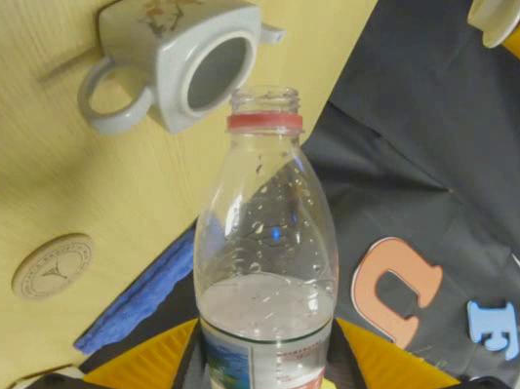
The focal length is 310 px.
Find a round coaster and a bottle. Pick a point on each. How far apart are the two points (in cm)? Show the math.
Round coaster: at (52, 268), depth ≈ 29.2 cm
Bottle: at (264, 241), depth ≈ 10.2 cm
Gap across the image ≈ 28.0 cm
Depth gap = 29.2 - 10.2 = 19.0 cm
Distance = √(gap across the image² + depth gap²) = √(28.0² + 19.0²) = 33.8 cm
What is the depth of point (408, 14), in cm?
71.3
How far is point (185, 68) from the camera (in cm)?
15.1
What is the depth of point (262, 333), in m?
0.098
